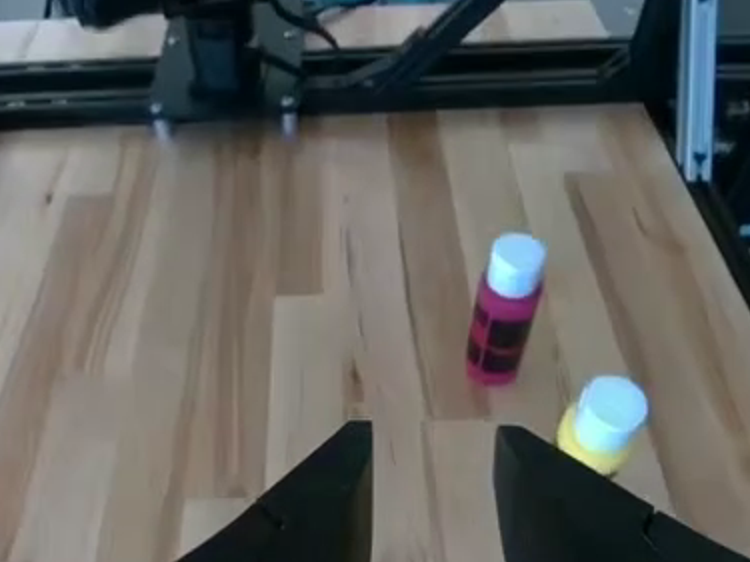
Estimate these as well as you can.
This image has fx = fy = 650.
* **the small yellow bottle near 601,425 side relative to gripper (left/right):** right
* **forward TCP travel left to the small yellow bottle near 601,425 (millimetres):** 147
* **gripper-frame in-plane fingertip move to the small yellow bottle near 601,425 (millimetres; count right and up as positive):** (83, -66)
